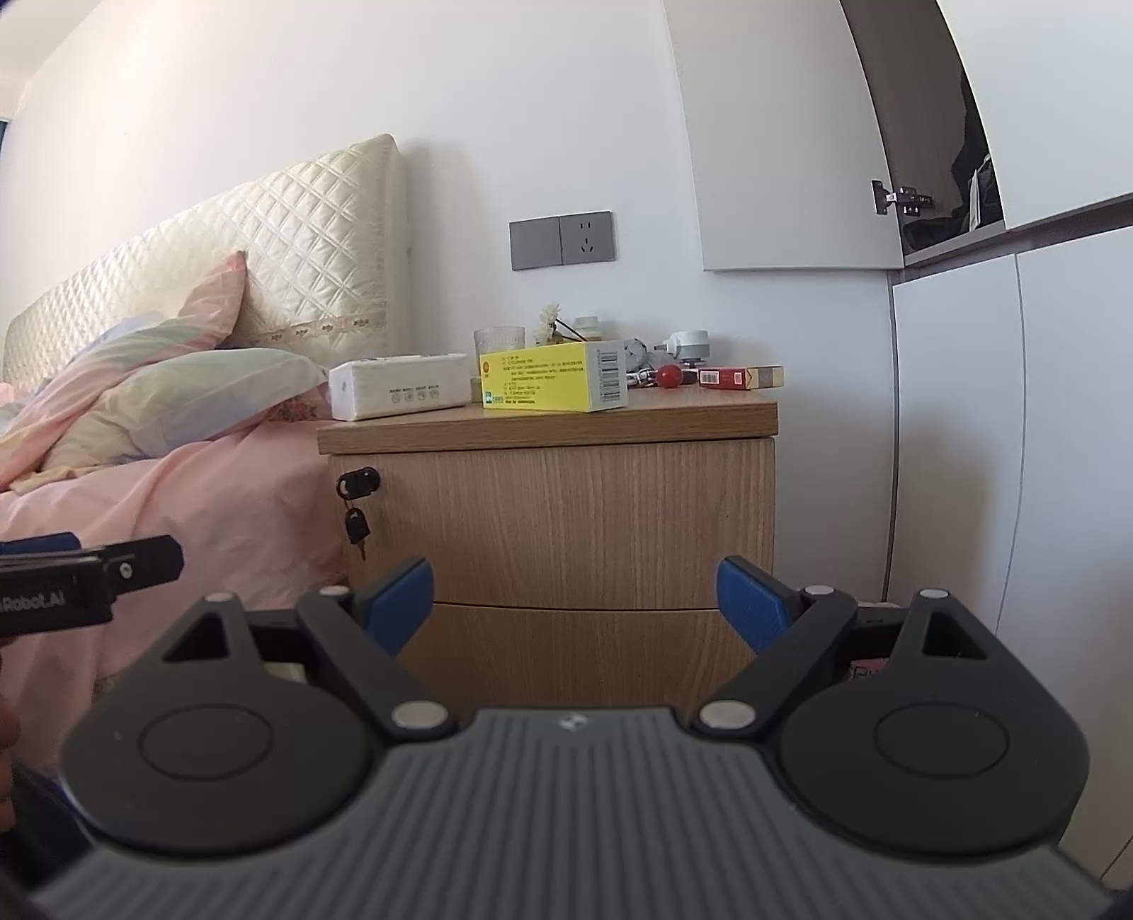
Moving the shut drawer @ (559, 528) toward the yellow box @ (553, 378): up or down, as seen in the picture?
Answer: Up.
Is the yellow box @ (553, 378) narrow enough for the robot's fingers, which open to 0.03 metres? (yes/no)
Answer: No.
